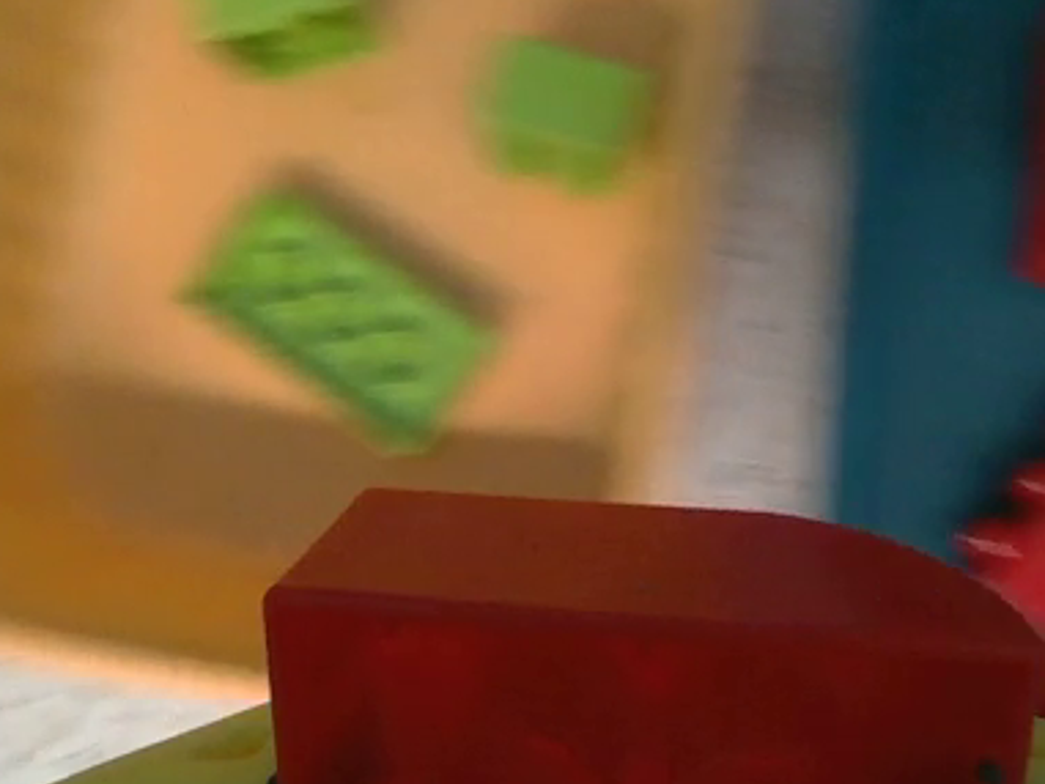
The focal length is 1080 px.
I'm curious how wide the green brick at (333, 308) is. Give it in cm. Around 3.2 cm across.
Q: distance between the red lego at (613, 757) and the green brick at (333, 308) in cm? About 19.8 cm apart.
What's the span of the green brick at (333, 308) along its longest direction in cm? I'd guess 6.6 cm.
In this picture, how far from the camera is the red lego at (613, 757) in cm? Maybe 6.0 cm.
